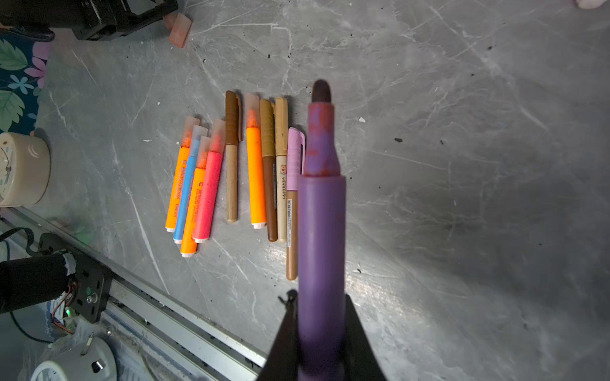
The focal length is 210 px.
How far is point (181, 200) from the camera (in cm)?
25.4
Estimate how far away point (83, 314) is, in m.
0.307
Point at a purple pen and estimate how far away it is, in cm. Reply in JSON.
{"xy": [320, 299], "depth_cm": 6.3}
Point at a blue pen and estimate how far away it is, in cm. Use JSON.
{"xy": [200, 131], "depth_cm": 25.5}
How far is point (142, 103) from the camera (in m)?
0.310
